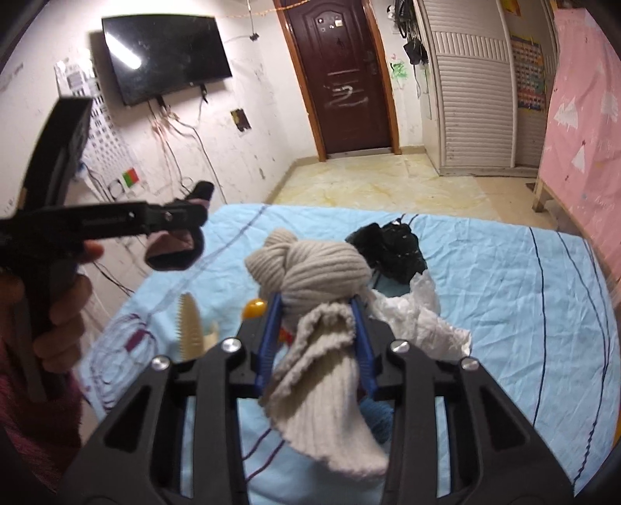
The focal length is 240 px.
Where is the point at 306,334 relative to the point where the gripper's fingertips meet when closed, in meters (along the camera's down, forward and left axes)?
(0.002, -0.032, 0.004)

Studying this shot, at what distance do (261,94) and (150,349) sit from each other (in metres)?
2.259

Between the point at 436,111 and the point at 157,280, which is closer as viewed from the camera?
the point at 157,280

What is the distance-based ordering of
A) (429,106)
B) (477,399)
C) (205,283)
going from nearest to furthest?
(477,399) < (205,283) < (429,106)

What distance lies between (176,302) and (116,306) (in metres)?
0.793

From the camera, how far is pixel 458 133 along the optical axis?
147.6 cm

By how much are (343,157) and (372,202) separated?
1.057m

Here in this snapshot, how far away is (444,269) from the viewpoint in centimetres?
19.4

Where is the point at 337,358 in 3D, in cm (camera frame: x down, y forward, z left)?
(4.8, 9.3, -1.0)

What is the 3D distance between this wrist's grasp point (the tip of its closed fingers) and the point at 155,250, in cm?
11.5

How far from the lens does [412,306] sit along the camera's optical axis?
127 mm

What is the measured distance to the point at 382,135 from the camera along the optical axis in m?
2.266

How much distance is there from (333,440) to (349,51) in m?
2.623

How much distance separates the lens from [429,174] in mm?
1831

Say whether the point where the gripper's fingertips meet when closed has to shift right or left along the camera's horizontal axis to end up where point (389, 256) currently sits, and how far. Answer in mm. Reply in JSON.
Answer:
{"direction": "right", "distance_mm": 56}

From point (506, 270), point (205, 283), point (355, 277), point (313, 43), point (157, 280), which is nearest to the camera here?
point (355, 277)

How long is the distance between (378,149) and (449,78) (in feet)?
3.923

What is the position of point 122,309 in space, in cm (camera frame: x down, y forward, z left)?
(9.3, 25.2, 27.7)

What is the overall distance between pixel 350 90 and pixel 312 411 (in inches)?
101.06

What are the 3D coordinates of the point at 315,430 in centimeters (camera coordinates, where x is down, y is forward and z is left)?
(7.0, 7.1, 0.0)

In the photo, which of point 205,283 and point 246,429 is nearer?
point 246,429

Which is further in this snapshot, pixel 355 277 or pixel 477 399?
pixel 355 277

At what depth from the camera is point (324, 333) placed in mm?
99

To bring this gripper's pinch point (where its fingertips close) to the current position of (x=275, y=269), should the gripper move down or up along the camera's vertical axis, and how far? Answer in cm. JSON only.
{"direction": "up", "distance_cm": 2.4}

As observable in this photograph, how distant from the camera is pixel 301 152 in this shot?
8.271ft

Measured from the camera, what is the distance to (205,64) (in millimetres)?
1045

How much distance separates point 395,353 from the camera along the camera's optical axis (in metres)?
0.072
